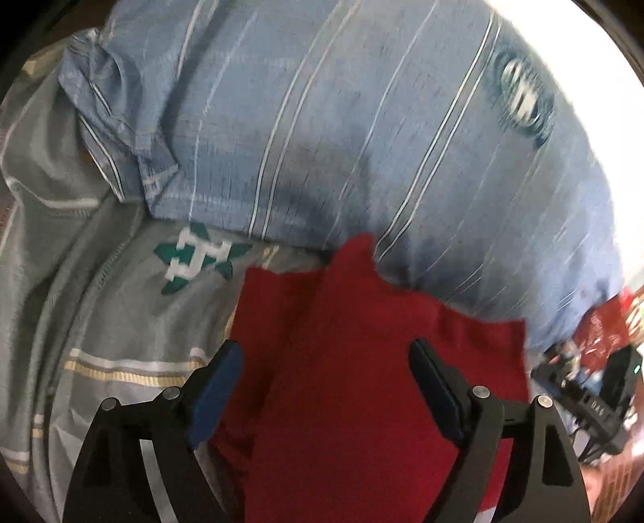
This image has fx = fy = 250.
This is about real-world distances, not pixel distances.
**Question:** The spot at (164, 203) is how far from the spot at (327, 183)? Roughly is fine. Use a full sentence.
**Answer:** The distance from the spot at (327, 183) to the spot at (164, 203) is 0.18 m.

**Question:** Give me the range from the camera to the spot at (164, 414). Roughly is fine. Use a full sentence.
**Answer:** The distance from the camera to the spot at (164, 414) is 0.06 m.

**Question:** Work out how far the spot at (164, 414) is from the spot at (189, 200). Roughly is fine. Use a full sentence.
**Answer:** The vector from the spot at (164, 414) to the spot at (189, 200) has a length of 0.24 m.

**Question:** Which is further into the scene, the spot at (179, 264) or the spot at (137, 365)? Use a full sentence.
**Answer:** In this photo, of the spot at (179, 264) and the spot at (137, 365), the more distant one is the spot at (179, 264).

**Question:** From the camera's point of view, is the spot at (164, 203) more than 0.1 m away?
**Answer:** Yes

**Question:** The spot at (311, 129) to the spot at (179, 264), how far? Roughly is fine. Use a full sentence.
**Answer:** Between the spot at (311, 129) and the spot at (179, 264), the distance is 0.18 m.

